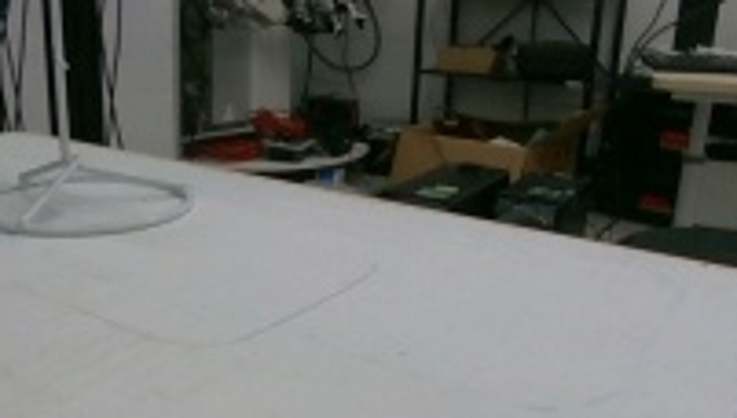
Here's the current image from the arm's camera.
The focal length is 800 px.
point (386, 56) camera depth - 3617 millimetres
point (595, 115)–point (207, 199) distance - 2586 millimetres
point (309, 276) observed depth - 389 millimetres
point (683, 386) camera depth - 298 millimetres
